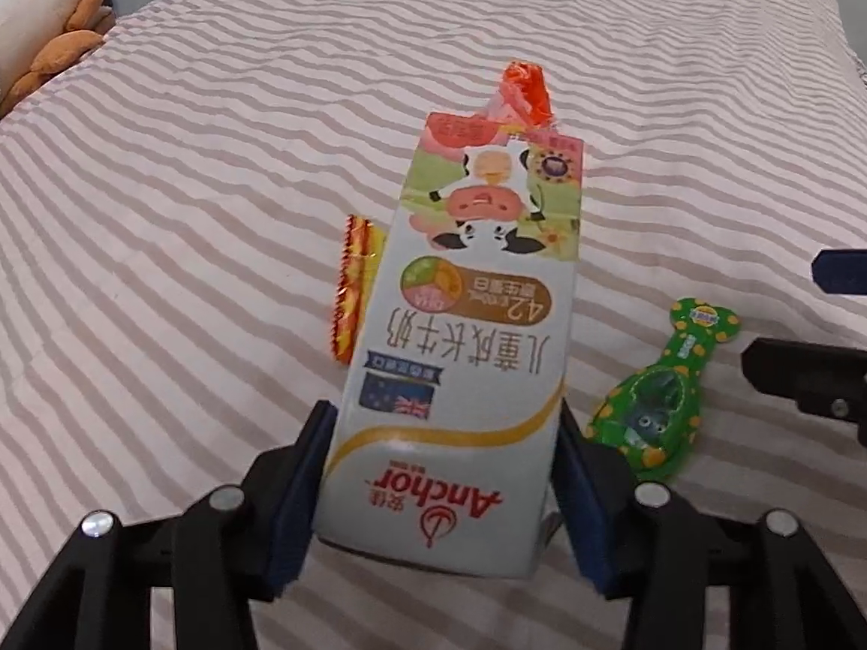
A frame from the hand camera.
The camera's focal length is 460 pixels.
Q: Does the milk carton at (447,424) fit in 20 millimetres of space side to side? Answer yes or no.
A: No.
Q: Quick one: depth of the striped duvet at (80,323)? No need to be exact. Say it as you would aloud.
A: Two hundred twenty-two millimetres.
